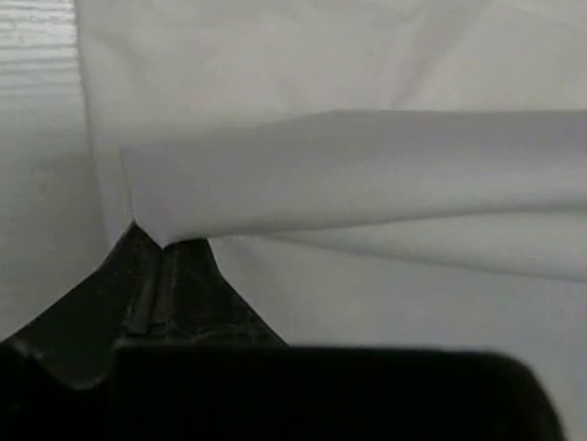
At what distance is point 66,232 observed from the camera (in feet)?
0.801

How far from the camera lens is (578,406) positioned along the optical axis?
0.320 m

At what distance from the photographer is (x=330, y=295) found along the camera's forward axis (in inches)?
10.66

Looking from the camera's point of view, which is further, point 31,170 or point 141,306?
point 31,170

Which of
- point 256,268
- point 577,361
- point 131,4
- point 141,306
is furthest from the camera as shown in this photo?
point 577,361

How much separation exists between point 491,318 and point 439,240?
0.051 m

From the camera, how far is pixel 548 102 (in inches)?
11.46

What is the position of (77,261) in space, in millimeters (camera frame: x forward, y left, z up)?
(247, 78, -15)

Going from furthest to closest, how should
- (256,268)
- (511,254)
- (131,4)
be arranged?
(511,254)
(256,268)
(131,4)

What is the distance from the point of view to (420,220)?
0.258 meters

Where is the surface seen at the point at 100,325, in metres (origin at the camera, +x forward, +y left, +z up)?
(0.086, 0.024, -0.013)

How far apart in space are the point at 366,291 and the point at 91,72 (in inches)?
5.15

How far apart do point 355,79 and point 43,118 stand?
11.6 cm

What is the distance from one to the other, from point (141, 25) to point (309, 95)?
2.64 inches

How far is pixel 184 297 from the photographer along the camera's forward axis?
0.097 meters

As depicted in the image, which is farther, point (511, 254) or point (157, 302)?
point (511, 254)

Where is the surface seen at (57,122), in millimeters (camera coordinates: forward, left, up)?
(236, 83, 34)

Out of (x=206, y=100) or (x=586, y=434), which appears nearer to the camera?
(x=206, y=100)

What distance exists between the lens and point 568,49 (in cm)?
28.9

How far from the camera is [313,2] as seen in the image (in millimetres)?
253

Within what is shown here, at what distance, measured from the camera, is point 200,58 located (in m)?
0.246

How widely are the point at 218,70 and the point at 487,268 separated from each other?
127mm

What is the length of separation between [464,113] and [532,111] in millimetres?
28
